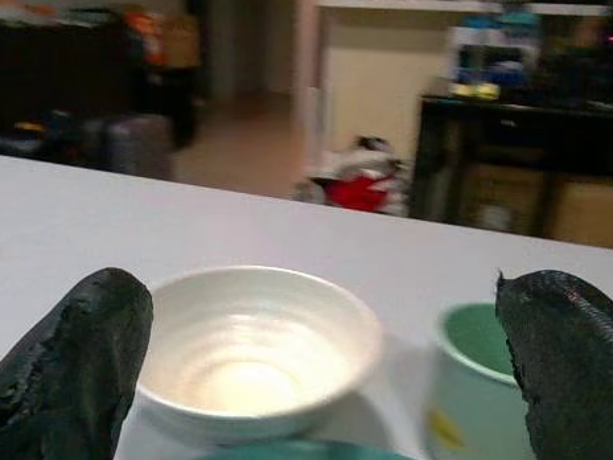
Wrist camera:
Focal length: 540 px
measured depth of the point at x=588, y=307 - 7.8 centimeters
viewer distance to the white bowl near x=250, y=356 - 35.6 centimeters
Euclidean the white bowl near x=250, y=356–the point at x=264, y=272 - 5.9 centimeters
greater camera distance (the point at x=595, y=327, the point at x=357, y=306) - the point at x=357, y=306
